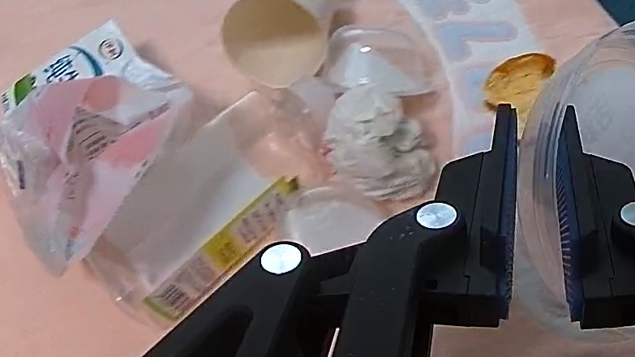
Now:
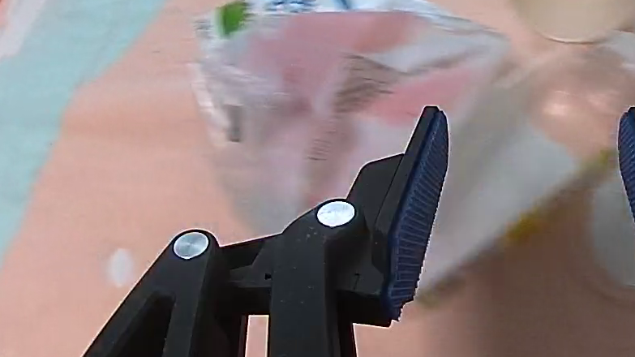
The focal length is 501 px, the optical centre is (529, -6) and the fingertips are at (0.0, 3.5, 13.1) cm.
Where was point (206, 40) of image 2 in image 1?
[6, 111]
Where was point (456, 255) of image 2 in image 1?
[172, 270]
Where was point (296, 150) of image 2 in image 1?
[56, 192]
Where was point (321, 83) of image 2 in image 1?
[62, 138]
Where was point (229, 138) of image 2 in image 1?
[18, 187]
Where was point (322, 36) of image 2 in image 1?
[64, 100]
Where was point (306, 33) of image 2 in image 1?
[56, 98]
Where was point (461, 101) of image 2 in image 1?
[157, 145]
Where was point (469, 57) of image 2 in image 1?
[167, 109]
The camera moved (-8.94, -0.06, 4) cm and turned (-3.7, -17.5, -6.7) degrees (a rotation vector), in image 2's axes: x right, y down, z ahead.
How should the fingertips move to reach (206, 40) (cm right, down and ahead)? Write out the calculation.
Same point in image 1: (6, 111)
Lens distortion: too large to triangulate
Estimated depth ~ 21.3 cm
Right of the camera ~ -16.2 cm
Down from the camera ~ 2.3 cm
Offset = (right, down, depth) - fingertips = (-16.2, 2.3, 21.3) - (0.0, 3.5, 13.1) = (-16.2, -1.2, 8.2) cm
Would closing now pinch that exact spot? no
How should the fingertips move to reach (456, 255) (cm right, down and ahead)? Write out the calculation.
Same point in image 1: (172, 270)
Lens distortion: too large to triangulate
Estimated depth ~ 16.1 cm
Right of the camera ~ -2.6 cm
Down from the camera ~ 9.3 cm
Offset = (right, down, depth) - fingertips = (-2.6, 9.3, 16.1) - (0.0, 3.5, 13.1) = (-2.6, 5.8, 3.0) cm
Would closing now pinch that exact spot? no
